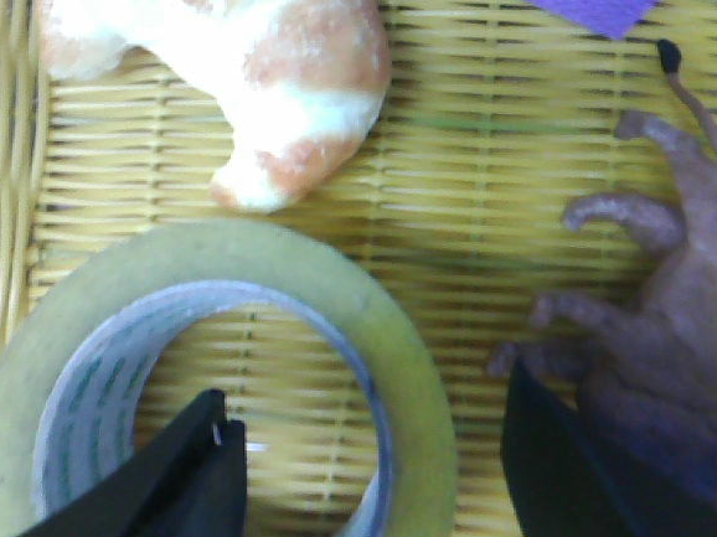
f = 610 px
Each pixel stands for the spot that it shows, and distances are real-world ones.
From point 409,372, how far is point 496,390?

5.8 centimetres

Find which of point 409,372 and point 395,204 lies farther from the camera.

point 395,204

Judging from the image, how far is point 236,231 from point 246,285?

1.3 centimetres

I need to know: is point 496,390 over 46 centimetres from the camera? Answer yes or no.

no

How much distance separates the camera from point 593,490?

7.7 centimetres

